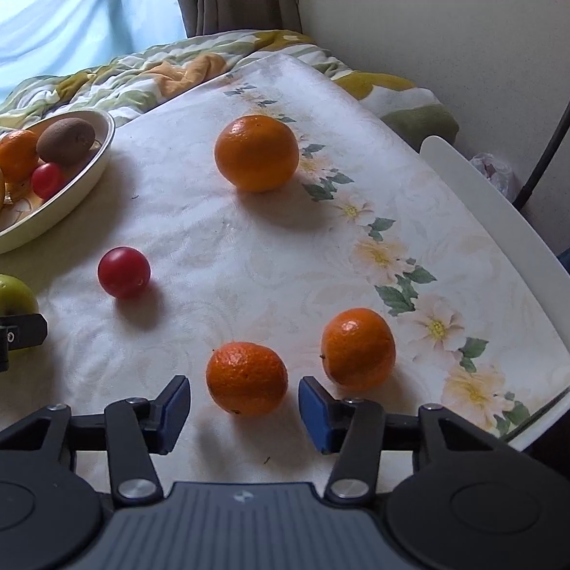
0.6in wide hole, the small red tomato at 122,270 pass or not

No

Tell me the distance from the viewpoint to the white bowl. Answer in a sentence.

It's 8.4in away.

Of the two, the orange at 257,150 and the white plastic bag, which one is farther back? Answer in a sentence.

The farther one is the white plastic bag.

